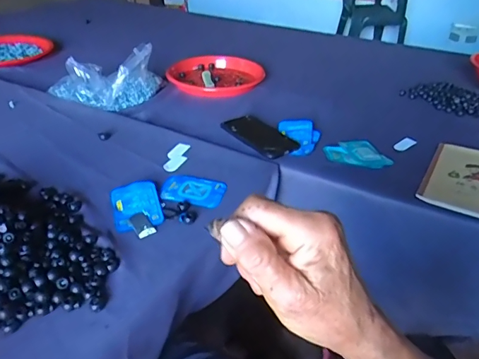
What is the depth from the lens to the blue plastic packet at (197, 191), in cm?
65.6
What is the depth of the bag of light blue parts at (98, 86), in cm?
91.4
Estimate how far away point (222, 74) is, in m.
1.025
